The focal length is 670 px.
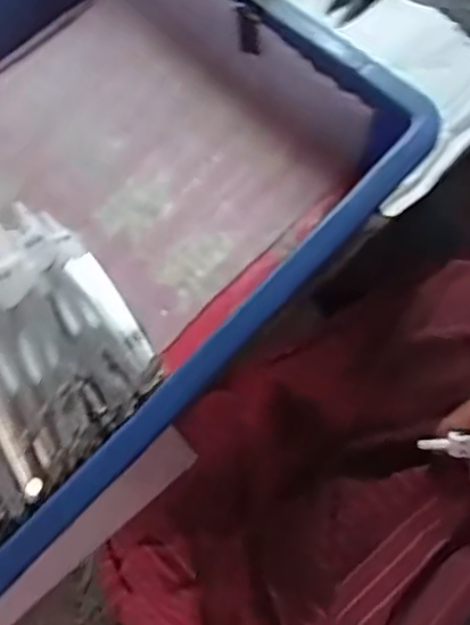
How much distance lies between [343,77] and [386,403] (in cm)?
24.5

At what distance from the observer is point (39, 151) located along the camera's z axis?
41.6 centimetres

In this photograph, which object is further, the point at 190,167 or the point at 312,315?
the point at 312,315

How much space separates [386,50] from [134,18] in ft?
0.569

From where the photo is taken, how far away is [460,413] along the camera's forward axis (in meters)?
0.441

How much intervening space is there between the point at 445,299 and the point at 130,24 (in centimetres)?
27.8

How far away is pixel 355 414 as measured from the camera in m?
0.504

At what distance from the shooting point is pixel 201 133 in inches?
16.18

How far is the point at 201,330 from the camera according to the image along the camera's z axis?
15.13 inches

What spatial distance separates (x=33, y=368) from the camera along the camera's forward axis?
0.332 meters

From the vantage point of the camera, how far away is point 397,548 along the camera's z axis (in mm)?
451

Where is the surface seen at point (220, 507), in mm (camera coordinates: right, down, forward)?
(-12, 138, 501)

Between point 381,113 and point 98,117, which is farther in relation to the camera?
point 98,117

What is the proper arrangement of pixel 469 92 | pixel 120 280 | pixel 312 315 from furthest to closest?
pixel 312 315, pixel 469 92, pixel 120 280

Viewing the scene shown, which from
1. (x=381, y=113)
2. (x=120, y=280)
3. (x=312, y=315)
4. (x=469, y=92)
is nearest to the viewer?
(x=381, y=113)

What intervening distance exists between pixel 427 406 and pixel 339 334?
7.6 centimetres

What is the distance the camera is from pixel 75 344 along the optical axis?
0.355m

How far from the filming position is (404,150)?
323 millimetres

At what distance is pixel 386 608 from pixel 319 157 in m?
0.278

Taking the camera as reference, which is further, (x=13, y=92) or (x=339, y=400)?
(x=339, y=400)

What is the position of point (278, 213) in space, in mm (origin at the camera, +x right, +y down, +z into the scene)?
(25, -59, 396)

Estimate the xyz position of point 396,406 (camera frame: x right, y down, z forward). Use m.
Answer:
(0.113, 0.064, 0.496)

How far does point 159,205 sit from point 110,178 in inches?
1.47
